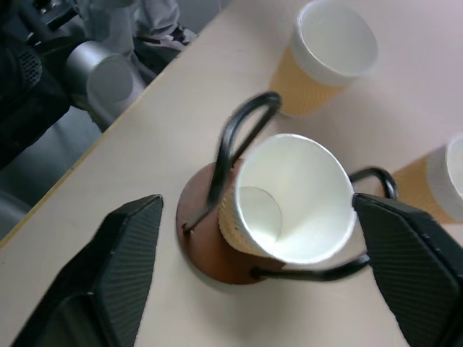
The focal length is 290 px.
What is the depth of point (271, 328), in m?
0.227
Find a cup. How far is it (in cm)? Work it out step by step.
Pixel: (331, 50)
Opposite edges: (294, 26), (340, 90)
Span in the image = sqrt((340 - 294)**2 + (90 - 26)**2) = 79 px
Physical span ~ 6.6 cm
Depth = focal length * physical span / span in the image = 290 * 6.6 / 79 = 24.2 cm
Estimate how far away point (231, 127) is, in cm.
13.7
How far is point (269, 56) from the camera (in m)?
0.324
